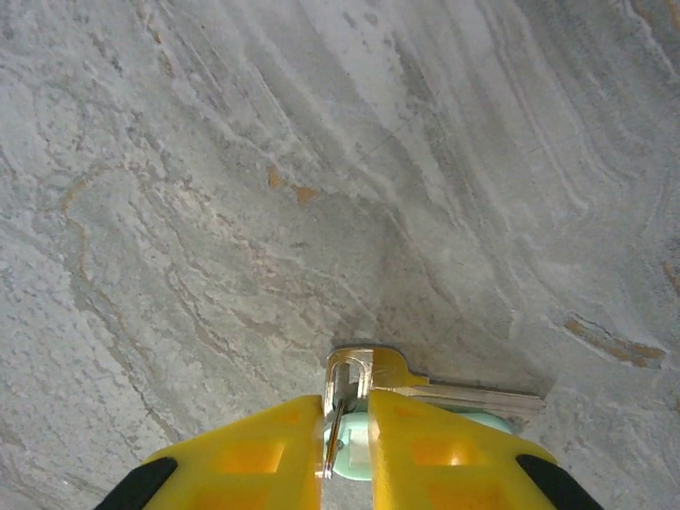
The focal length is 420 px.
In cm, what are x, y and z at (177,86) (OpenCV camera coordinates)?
(-3.4, -3.5, 8.6)

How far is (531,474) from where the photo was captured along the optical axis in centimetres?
5.9

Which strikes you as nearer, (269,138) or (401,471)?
(401,471)

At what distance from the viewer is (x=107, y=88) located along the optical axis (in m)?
0.088

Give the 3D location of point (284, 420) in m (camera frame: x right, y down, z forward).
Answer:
(-0.011, 0.031, 0.078)

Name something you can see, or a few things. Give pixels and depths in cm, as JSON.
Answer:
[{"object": "keys", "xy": [457, 396], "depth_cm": 10.2}]

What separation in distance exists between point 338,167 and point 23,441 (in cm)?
12.6

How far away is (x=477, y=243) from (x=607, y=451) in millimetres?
65

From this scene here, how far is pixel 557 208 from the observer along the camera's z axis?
0.085 metres

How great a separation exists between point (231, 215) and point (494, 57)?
0.207ft

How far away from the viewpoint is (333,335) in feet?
0.330

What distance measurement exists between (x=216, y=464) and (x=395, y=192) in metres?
0.061

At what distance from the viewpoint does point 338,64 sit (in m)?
0.081

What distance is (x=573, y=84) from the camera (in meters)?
0.078

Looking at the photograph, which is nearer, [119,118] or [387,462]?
[387,462]

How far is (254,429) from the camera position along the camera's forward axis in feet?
0.241

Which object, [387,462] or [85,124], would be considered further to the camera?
[85,124]

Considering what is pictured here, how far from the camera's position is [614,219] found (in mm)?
85
